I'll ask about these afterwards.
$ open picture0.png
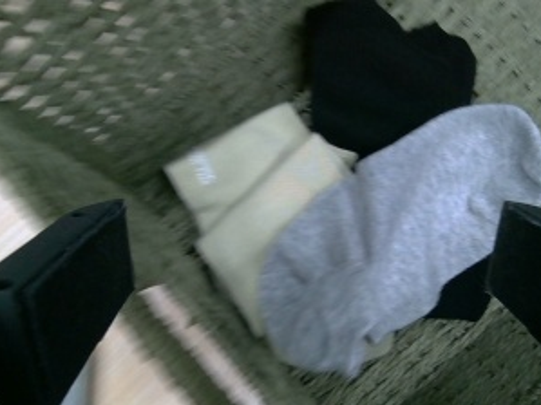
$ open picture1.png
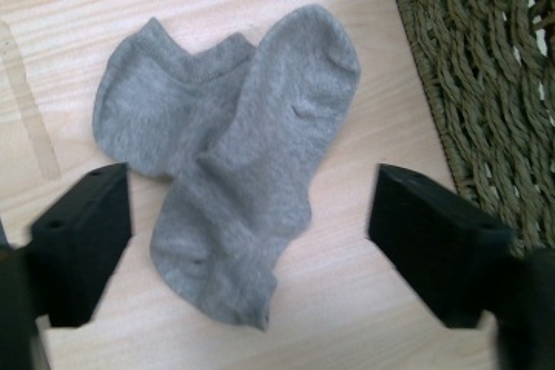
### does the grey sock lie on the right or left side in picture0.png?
Right

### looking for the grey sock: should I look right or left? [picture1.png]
Left

